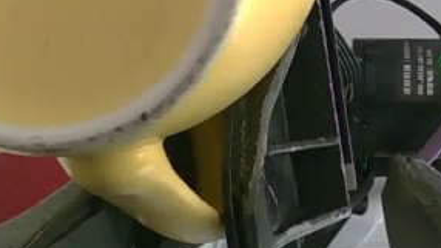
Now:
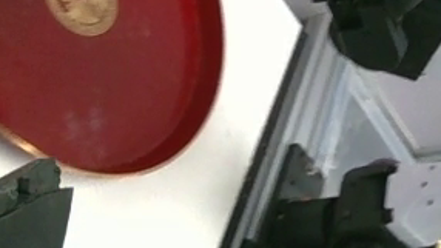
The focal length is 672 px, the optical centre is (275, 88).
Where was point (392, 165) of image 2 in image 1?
out of view
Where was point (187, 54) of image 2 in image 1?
hidden
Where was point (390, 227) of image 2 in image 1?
out of view
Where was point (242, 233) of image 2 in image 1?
out of view
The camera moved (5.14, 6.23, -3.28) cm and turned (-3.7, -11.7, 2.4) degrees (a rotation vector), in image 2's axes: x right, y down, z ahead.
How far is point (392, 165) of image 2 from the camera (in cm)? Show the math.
In image 1: out of view, so can't triangulate
Estimated depth ≈ 62.8 cm
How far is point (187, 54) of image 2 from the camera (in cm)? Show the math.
In image 1: hidden, so can't triangulate
Estimated depth ≈ 62.7 cm
